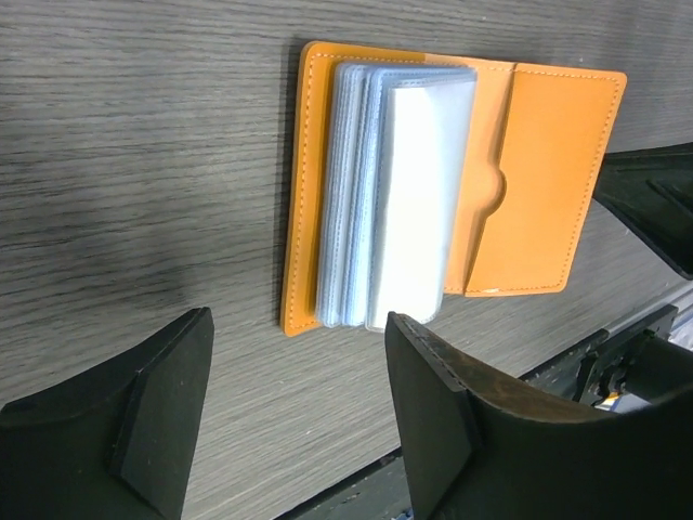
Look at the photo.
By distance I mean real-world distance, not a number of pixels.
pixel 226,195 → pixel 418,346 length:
7.7 centimeters
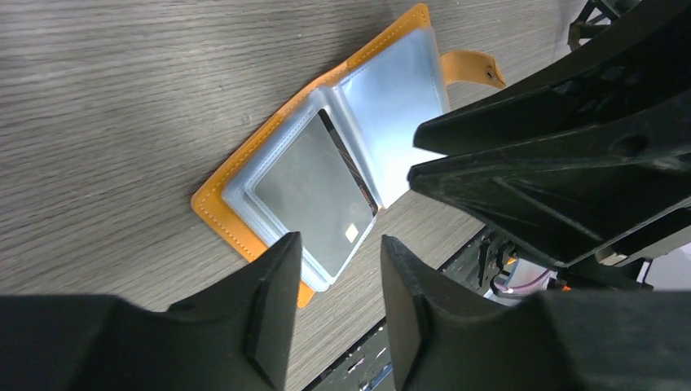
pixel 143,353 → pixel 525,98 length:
16.0 centimeters
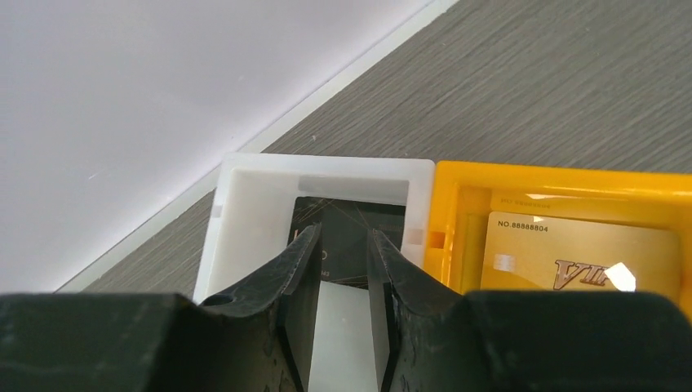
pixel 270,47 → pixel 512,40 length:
16.2 centimeters
